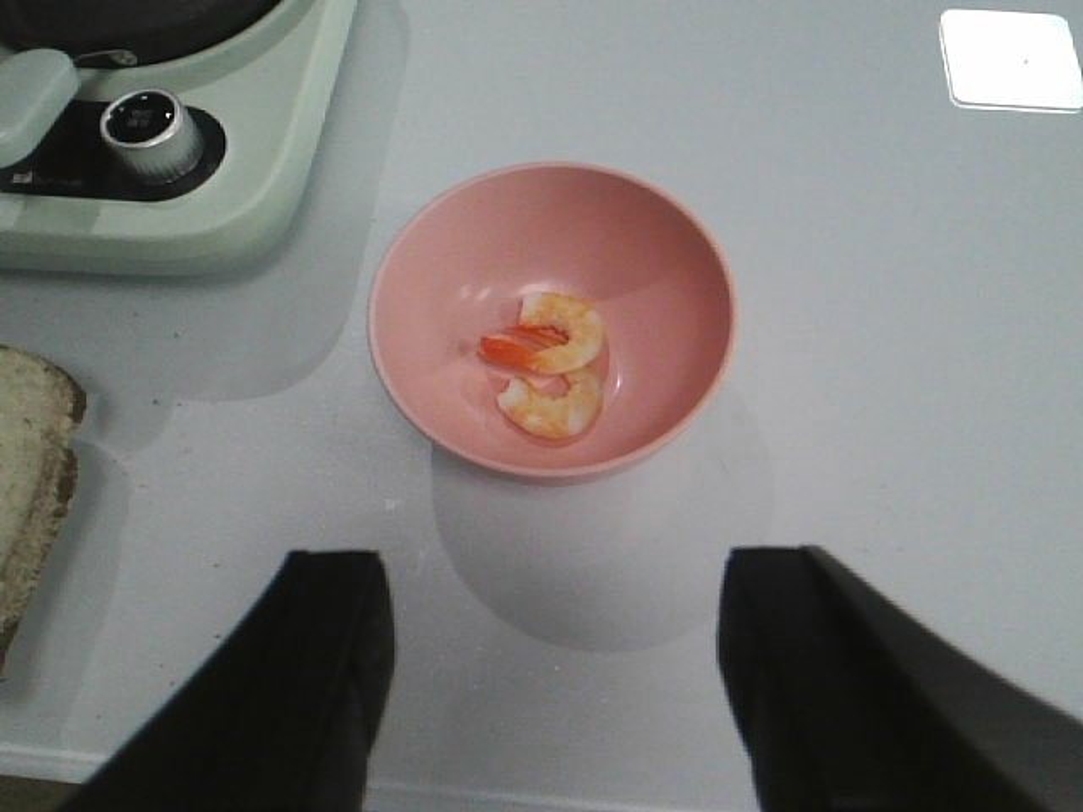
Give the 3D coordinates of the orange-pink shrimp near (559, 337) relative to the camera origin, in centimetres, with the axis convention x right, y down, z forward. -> 1.0, -2.1, 34.9
